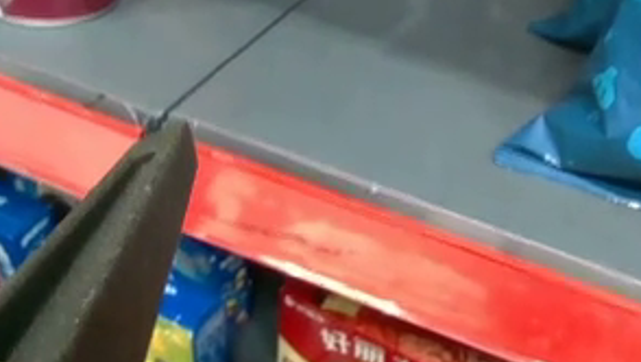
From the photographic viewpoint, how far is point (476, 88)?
0.361 metres

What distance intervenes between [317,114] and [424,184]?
6.5cm

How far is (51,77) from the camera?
0.346m

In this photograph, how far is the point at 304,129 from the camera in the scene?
325 mm

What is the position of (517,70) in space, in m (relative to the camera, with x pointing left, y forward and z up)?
(-0.108, 0.377, 0.060)

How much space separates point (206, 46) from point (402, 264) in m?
0.160

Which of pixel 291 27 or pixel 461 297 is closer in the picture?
pixel 461 297

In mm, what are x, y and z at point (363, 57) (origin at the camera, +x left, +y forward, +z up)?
(-23, 374, 65)

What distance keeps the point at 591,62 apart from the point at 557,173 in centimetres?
5.1

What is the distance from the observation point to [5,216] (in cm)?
64.0

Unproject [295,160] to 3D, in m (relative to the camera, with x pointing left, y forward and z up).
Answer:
(0.009, 0.309, 0.009)

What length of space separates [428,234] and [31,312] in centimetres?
21.1

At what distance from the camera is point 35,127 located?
1.129 feet

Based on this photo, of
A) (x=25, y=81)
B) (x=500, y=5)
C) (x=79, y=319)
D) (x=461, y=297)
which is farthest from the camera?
(x=500, y=5)

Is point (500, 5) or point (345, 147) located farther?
point (500, 5)

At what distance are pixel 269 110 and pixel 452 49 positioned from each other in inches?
4.64

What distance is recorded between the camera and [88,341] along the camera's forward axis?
88 mm

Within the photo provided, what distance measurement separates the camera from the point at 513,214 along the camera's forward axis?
11.48 inches

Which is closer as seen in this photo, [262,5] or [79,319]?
[79,319]

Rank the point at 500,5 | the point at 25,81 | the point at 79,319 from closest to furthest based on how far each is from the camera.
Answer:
the point at 79,319, the point at 25,81, the point at 500,5

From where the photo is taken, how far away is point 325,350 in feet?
2.055

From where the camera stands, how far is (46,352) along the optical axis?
0.273ft

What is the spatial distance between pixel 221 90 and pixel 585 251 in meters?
0.180
